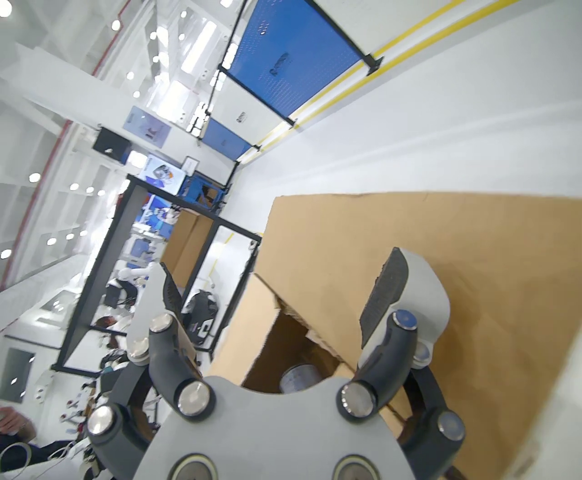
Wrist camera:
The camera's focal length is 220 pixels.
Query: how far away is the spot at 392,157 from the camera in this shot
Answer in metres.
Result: 1.25 meters
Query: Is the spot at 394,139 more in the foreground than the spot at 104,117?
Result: yes
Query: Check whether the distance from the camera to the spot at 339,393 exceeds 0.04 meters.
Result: yes
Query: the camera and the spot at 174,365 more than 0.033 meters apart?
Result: yes
